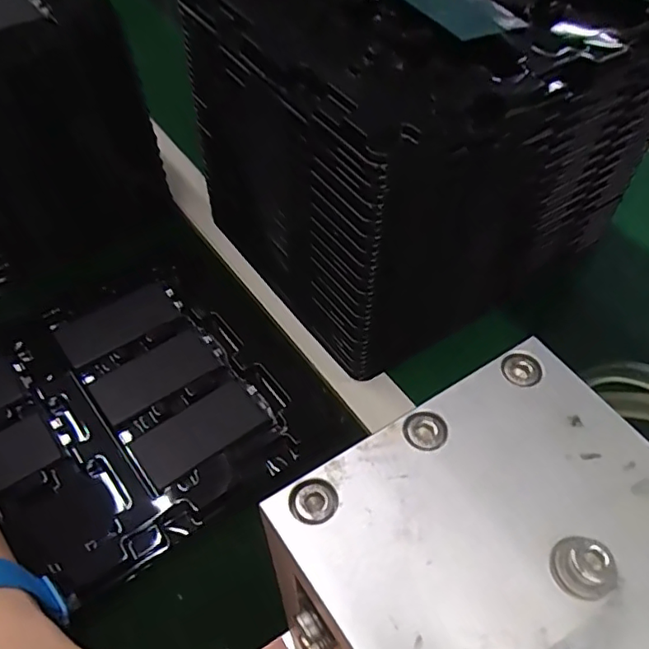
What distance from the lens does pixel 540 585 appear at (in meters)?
0.107

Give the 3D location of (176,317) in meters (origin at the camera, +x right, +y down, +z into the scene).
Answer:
(-0.112, -0.004, 0.451)

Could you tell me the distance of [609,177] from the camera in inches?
17.58

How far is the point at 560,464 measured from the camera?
4.82 inches

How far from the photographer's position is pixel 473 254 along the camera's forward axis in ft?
1.350

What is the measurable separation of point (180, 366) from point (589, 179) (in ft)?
1.061

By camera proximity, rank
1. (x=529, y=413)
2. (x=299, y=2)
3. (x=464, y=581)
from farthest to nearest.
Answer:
(x=299, y=2)
(x=529, y=413)
(x=464, y=581)

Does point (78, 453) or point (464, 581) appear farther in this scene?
point (78, 453)

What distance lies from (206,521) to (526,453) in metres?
0.272

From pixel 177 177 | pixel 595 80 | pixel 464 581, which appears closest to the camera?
pixel 464 581

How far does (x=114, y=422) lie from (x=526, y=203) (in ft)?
1.032

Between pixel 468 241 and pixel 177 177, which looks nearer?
pixel 468 241

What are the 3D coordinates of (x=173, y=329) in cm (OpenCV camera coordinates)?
(-11.2, 0.5, 44.2)

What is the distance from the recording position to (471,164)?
13.18 inches

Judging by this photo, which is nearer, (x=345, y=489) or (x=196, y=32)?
(x=345, y=489)

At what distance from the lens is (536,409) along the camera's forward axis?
13.0cm

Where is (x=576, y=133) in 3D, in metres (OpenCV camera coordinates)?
(0.159, -0.118, 0.378)

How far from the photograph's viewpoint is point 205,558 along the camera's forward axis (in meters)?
0.345

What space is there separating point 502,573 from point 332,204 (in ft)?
0.880

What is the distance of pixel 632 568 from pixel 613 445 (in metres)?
0.027

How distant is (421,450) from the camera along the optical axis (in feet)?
0.410

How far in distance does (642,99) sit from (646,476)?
362 millimetres

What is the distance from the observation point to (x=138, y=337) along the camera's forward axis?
43.6cm
